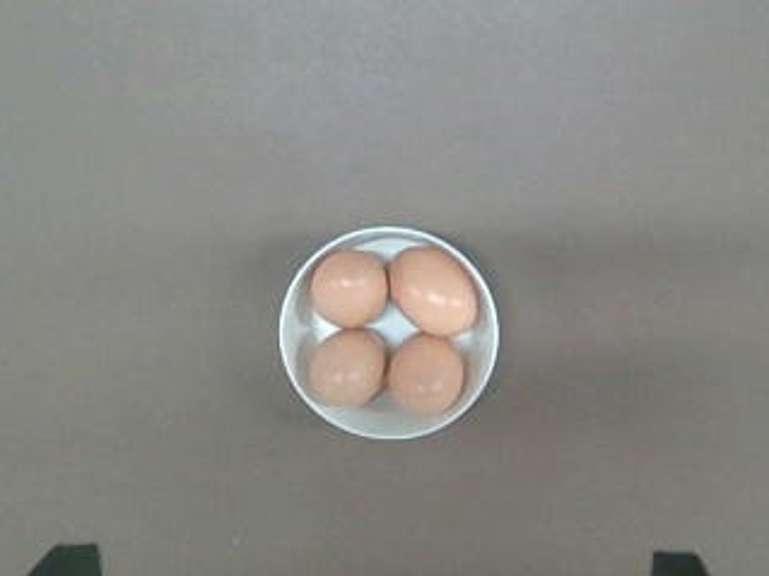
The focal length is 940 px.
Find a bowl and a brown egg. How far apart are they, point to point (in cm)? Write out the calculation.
Bowl: at (379, 418), depth: about 52.0 cm
Brown egg: at (432, 290), depth: about 51.0 cm
Offset in the image plane: about 7.8 cm
Depth offset = 52.0 - 51.0 = 1.0 cm
Straight-line distance = sqrt(offset in the image plane^2 + depth offset^2) = sqrt(7.8^2 + 1.0^2) = 7.9 cm
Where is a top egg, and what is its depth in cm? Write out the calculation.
Position in the image: (348, 280)
Opposite edges: (349, 251), (349, 326)
Size in the image = 326 - 251 = 75 px
Physical size: about 4.1 cm
Distance = focal length * physical size / size in the image = 940 * 4.1 / 75 = 51.4 cm
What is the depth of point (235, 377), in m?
0.561
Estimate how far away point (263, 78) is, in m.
0.534
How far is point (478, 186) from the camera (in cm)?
54.3
